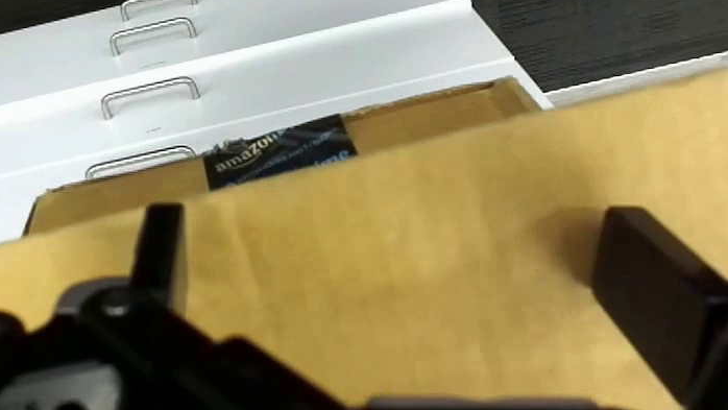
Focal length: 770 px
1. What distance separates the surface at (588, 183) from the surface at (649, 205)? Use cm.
My estimate is 1.4 cm.
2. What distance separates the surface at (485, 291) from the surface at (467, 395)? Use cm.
My estimate is 2.4 cm.
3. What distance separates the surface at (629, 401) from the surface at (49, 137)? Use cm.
My estimate is 75.7 cm.
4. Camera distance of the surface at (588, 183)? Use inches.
It's about 7.0 in away.
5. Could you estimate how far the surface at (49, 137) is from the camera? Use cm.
Depth: 81.1 cm.
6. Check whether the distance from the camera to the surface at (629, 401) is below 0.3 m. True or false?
true
